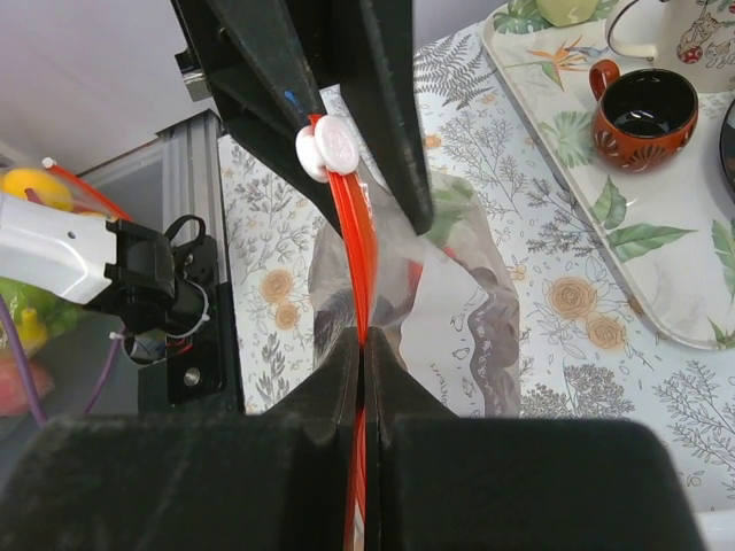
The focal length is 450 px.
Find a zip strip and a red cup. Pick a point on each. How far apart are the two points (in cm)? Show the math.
Zip strip: at (358, 264), depth ≈ 12.5 cm
Red cup: at (643, 109), depth ≈ 41.2 cm
Difference in the image plane ≈ 29.9 cm
Depth difference = 41.2 − 12.5 = 28.7 cm
Distance = √(difference in the image plane² + depth difference²) = √(29.9² + 28.7²) = 41.4 cm
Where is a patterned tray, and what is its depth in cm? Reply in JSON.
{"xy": [689, 230], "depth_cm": 38.6}
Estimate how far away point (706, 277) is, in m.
0.370
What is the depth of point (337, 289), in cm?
15.8
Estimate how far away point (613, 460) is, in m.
0.032
